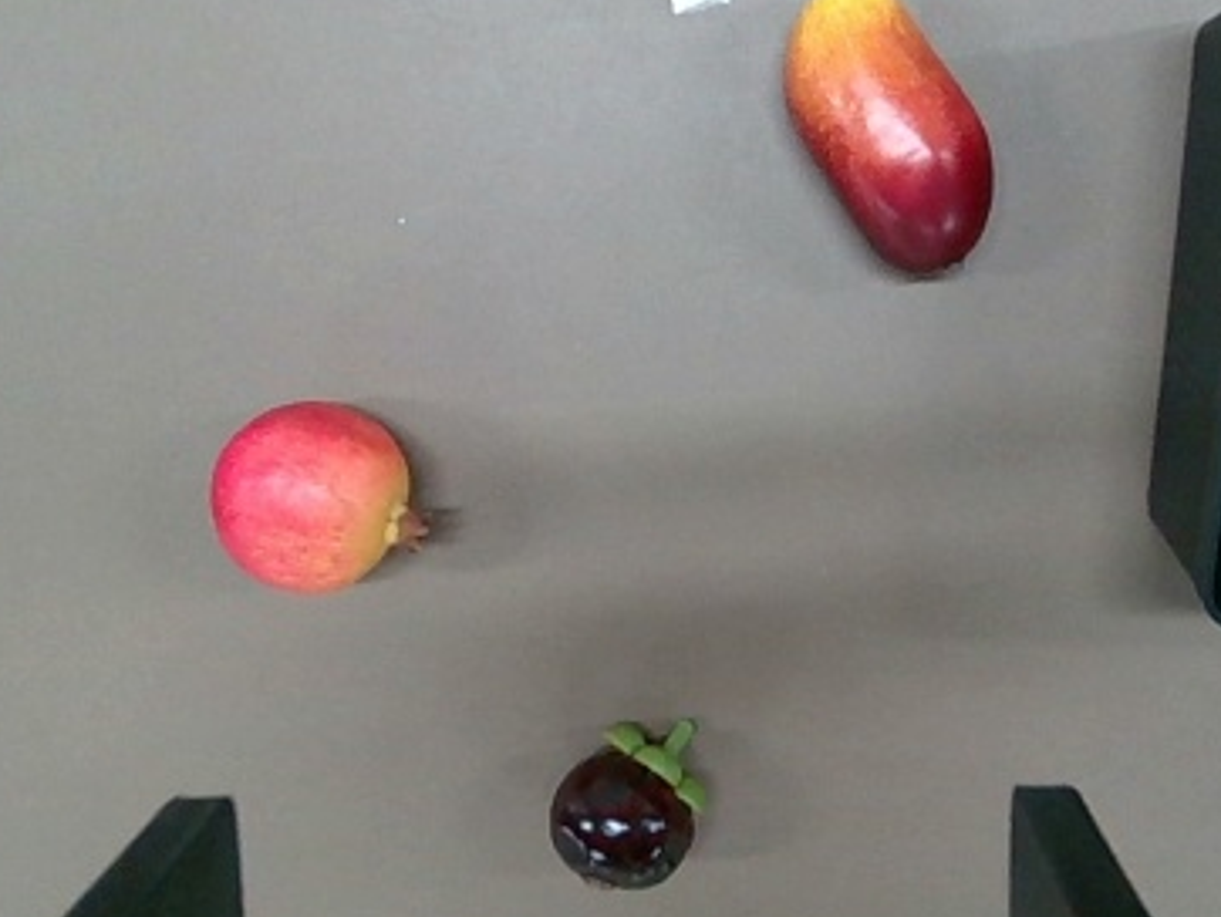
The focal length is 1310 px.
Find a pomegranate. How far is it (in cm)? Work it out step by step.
Pixel: (311, 497)
Endpoints: (216, 531), (410, 463)
Span in pixels = sqrt((410 - 216)^2 + (531 - 463)^2) = 206 px
Physical span: about 7.9 cm
Distance = focal length * physical span / span in pixels = 1310 * 7.9 / 206 = 50.2 cm
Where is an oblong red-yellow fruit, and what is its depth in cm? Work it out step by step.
Pixel: (892, 129)
Endpoints: (807, 5), (970, 249)
Span in pixels = sqrt((970 - 807)^2 + (249 - 5)^2) = 293 px
Physical span: about 11.4 cm
Distance = focal length * physical span / span in pixels = 1310 * 11.4 / 293 = 51.0 cm
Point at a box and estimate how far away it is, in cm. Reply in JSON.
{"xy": [1209, 352], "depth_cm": 48.7}
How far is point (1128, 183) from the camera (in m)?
0.553
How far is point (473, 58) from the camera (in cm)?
54.9
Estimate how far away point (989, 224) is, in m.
0.555
